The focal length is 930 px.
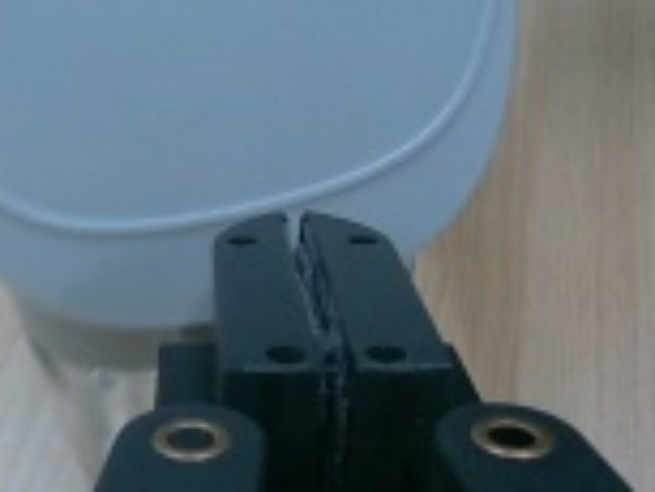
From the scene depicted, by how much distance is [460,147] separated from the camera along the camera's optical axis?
0.481ft

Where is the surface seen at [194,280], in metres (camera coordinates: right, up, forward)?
(-0.019, -0.005, 0.132)

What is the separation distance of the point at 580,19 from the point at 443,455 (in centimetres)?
30.1

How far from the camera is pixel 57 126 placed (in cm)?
13.1

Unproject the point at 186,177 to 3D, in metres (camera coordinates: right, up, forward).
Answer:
(-0.021, 0.010, 0.135)

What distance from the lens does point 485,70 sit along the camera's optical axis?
0.147 meters

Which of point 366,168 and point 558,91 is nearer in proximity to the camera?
point 366,168

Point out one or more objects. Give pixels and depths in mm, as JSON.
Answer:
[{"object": "lid", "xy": [177, 32], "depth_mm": 132}]

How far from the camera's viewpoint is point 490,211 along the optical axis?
27.7 centimetres

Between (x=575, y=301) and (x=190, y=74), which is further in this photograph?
(x=575, y=301)

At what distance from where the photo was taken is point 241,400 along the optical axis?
0.084m

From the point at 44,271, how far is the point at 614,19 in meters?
0.271

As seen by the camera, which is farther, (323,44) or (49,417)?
(49,417)

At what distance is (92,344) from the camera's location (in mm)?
137

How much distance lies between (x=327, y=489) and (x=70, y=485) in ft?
0.475

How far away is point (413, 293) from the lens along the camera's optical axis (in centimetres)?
10.0

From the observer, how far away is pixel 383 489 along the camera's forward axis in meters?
0.086
